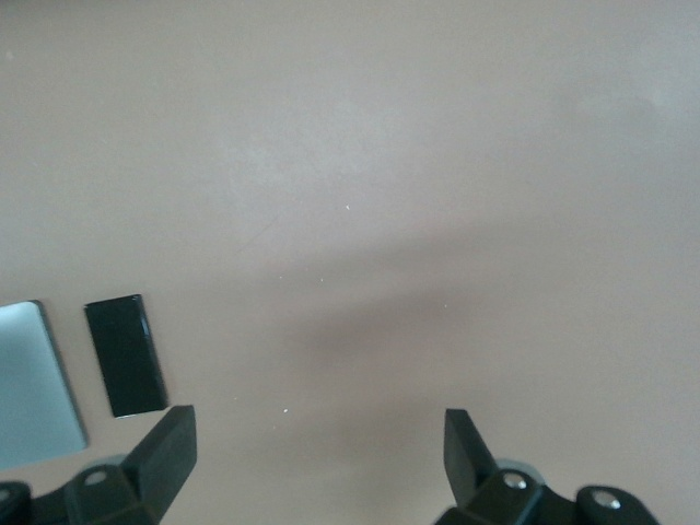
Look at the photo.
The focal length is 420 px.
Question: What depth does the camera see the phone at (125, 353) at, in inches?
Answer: That's 21.7 inches.

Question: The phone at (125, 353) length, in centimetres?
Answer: Looks like 15.9 centimetres.

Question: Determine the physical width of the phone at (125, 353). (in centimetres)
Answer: The phone at (125, 353): about 7.8 centimetres.

